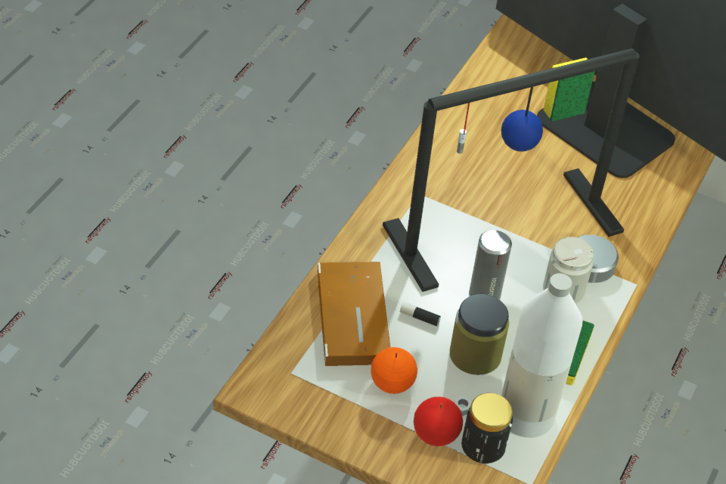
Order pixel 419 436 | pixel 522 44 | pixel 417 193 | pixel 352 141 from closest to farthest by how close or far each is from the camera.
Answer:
pixel 419 436 → pixel 417 193 → pixel 522 44 → pixel 352 141

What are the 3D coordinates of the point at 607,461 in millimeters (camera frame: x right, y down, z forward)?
(550, 494, 3195)

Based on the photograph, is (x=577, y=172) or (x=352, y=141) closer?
(x=577, y=172)

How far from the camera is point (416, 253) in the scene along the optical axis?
7.791 ft

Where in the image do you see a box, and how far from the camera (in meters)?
[352, 312], 2.263 meters

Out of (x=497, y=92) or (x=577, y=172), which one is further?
(x=577, y=172)

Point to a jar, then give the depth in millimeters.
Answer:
(479,334), 2152 millimeters

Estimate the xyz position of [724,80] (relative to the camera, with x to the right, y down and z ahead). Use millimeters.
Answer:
(601, -268, 2358)

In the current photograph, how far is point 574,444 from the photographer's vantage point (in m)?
3.22

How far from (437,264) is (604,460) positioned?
1.02 metres

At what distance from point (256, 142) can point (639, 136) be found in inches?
56.75

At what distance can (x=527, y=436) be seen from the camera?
84.69 inches

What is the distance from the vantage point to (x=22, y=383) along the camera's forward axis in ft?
10.60

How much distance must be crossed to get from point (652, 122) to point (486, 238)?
0.57 metres

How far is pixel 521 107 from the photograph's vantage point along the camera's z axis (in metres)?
2.66

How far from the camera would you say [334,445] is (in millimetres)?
2121

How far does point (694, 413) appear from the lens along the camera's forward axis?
3.30 metres

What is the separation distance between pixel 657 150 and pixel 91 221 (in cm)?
157.6

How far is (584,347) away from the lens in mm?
2244
